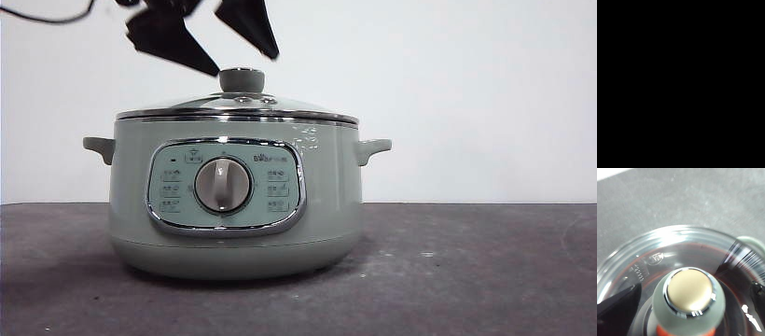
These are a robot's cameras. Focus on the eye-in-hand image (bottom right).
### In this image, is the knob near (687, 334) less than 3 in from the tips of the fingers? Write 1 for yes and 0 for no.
1

